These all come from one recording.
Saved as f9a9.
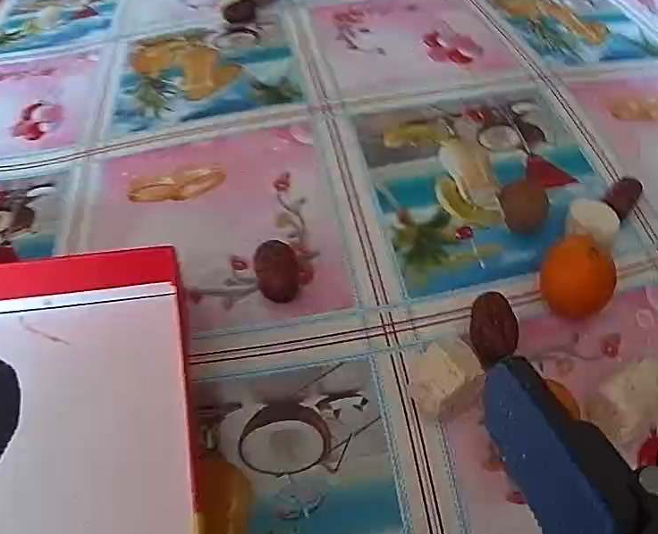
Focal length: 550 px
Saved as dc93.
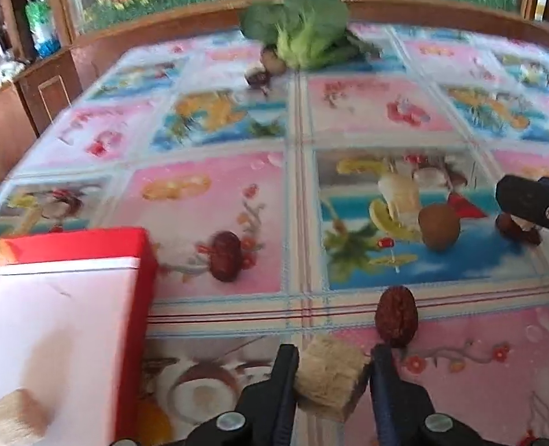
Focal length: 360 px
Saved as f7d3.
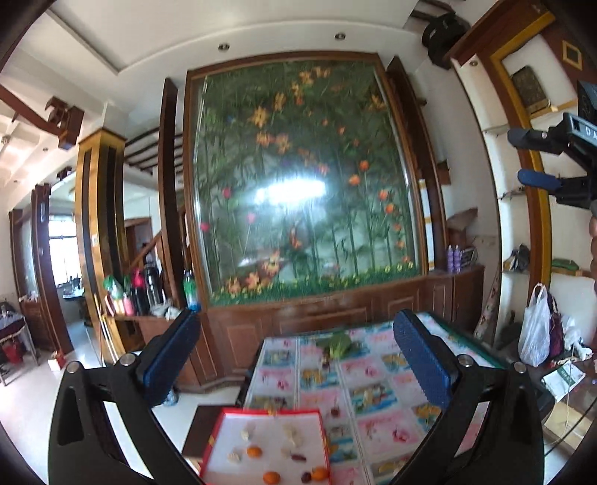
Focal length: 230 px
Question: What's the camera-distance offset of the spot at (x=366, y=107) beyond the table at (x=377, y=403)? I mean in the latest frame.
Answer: 1155 millimeters.

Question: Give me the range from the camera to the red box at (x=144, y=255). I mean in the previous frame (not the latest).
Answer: 167 millimeters.

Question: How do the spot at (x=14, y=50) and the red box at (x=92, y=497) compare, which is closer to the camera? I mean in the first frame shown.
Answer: The red box at (x=92, y=497).

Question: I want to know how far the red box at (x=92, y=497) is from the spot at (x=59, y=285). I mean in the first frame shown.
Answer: 93 millimeters.

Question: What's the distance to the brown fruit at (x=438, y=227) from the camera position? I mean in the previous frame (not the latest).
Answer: 167 millimeters.

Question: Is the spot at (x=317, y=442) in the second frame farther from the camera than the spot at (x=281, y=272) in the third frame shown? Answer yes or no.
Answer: No.

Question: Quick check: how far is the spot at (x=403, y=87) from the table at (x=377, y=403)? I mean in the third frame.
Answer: 2411 millimeters.

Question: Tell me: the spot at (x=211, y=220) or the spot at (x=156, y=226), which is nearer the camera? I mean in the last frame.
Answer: The spot at (x=211, y=220).

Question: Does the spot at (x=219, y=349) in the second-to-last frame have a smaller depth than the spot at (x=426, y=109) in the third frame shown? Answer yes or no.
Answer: Yes.

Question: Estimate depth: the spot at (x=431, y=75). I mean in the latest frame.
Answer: 1591 millimeters.

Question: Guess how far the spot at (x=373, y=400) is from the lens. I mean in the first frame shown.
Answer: 197 millimeters.

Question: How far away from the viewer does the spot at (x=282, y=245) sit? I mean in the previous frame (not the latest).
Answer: 192 millimeters.

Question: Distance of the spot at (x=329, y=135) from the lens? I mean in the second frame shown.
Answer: 268 millimeters.

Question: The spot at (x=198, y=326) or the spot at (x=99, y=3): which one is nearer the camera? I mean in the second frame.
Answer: The spot at (x=198, y=326).

